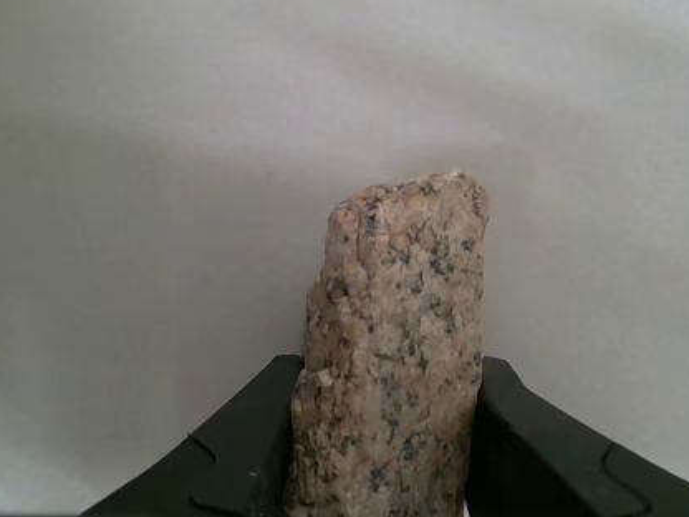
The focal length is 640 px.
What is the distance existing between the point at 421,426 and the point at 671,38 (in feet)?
0.314

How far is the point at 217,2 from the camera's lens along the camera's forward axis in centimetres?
12.9

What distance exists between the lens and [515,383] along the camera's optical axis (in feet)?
0.311

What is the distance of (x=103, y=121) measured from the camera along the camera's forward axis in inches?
4.90

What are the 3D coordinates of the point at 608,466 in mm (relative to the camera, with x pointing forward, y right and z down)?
(69, 28, 22)

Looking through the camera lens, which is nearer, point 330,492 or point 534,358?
point 330,492

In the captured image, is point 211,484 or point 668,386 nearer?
point 211,484

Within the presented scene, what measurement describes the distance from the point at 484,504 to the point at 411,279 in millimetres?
34

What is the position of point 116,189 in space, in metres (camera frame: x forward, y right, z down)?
(0.122, -0.044, -0.013)

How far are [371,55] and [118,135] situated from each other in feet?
0.170

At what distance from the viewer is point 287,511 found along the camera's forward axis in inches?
3.13

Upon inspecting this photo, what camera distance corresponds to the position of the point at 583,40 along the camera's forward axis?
5.02 inches

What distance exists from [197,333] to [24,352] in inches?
1.28

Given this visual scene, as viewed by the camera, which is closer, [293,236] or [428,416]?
[428,416]

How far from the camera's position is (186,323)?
0.118 meters

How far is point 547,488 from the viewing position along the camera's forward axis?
2.73 inches

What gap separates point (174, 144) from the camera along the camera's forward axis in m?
0.124

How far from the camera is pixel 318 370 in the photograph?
0.267 ft

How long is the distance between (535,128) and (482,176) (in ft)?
0.046

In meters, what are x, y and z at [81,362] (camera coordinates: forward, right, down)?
(0.116, -0.048, 0.019)

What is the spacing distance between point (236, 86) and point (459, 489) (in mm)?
84
